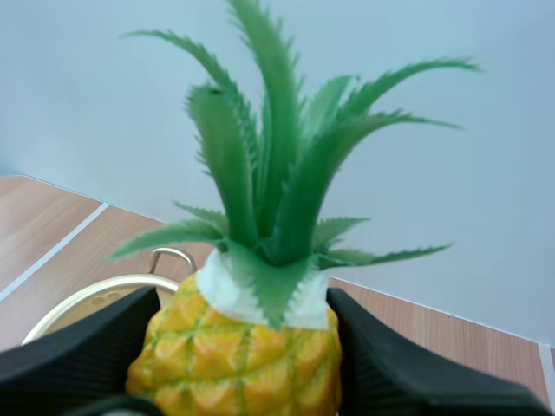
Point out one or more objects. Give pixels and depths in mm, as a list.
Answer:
- pot (86, 295): 328 mm
- pineapple (243, 354): 76 mm

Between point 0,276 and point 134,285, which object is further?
point 0,276

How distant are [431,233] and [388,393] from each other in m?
0.298

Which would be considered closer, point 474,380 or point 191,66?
point 474,380

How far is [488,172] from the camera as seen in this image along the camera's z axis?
0.875 feet

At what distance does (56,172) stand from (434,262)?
55.9 cm

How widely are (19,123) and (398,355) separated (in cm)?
58.8

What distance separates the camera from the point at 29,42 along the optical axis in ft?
1.184

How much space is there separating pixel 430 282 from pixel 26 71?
1.755 feet

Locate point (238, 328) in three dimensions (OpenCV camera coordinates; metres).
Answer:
(-0.010, 0.028, 0.080)

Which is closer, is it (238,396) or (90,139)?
(238,396)

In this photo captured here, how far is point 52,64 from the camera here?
0.371 m

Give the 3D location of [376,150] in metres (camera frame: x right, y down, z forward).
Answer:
(0.084, -0.053, 0.291)

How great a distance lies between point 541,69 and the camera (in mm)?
207

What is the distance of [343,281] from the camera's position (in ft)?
1.436

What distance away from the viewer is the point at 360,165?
309 millimetres

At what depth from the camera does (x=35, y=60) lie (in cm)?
37.7

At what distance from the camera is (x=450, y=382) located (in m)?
0.060
